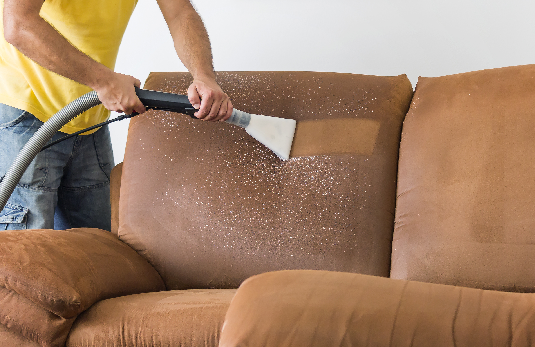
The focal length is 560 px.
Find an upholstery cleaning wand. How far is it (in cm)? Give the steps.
Position in the image: (249, 121)
Edges: (136, 92), (292, 139)
Size in the image = √((292 − 136)² + (139 − 92)²) = 163 px
Actual size ≈ 39.5 cm
Distance = focal length × actual size ÷ size in the image = 560 × 39.5 ÷ 163 = 135.7 cm
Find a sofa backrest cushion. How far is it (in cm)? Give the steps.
Position in the image: (260, 191)
Edges: (121, 213), (397, 149)
Size in the image = √((397 − 121)² + (213 − 149)²) = 283 px
Actual size ≈ 70.1 cm
Distance = focal length × actual size ÷ size in the image = 560 × 70.1 ÷ 283 = 138.7 cm
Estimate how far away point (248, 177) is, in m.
1.395
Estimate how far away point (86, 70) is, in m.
1.232
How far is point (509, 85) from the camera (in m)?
1.308
